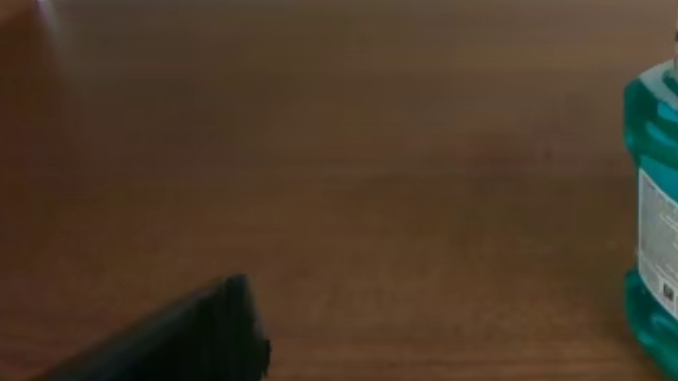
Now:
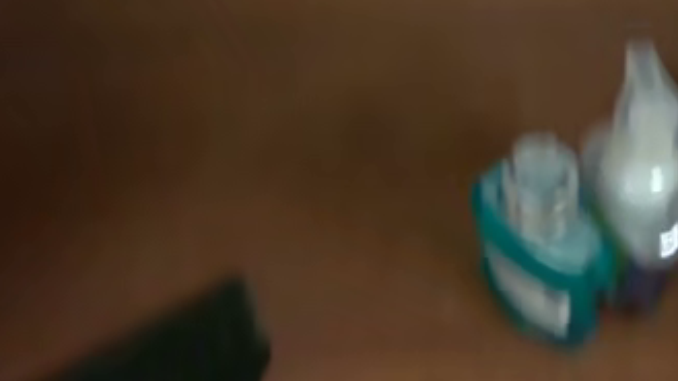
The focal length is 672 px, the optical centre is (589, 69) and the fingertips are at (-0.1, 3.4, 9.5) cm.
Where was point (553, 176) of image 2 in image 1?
out of view
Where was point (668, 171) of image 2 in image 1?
out of view
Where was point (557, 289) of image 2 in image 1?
out of view
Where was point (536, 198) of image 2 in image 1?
out of view
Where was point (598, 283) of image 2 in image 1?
out of view
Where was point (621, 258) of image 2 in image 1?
out of view
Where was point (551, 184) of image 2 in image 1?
out of view
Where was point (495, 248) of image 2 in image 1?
[656, 172]
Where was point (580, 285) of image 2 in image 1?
out of view
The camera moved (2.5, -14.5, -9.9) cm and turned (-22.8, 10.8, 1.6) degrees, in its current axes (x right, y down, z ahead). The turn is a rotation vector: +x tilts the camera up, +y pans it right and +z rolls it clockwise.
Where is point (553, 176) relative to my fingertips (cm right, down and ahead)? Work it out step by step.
Match in image 1: out of view, so can't triangulate
Depth ≈ 27.7 cm
Right of the camera = (x - centre x) × depth / focal length = (553 - 589) × 27.7 / 672 = -1.5 cm
Down from the camera = (y - centre y) × depth / focal length = (176 - 69) × 27.7 / 672 = 4.4 cm
From the fingertips = (right, down, depth) - fingertips = (-1.5, 4.4, 27.7) - (-0.1, 3.4, 9.5) = (-1.4, 1.0, 18.2) cm
Between the fingers? no
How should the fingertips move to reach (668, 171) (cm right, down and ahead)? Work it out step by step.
Match in image 1: out of view, so can't triangulate
Depth ≈ 32.7 cm
Right of the camera = (x - centre x) × depth / focal length = (668 - 589) × 32.7 / 672 = 3.8 cm
Down from the camera = (y - centre y) × depth / focal length = (171 - 69) × 32.7 / 672 = 5.0 cm
From the fingertips = (right, down, depth) - fingertips = (3.8, 5.0, 32.7) - (-0.1, 3.4, 9.5) = (3.9, 1.6, 23.2) cm
Between the fingers? no
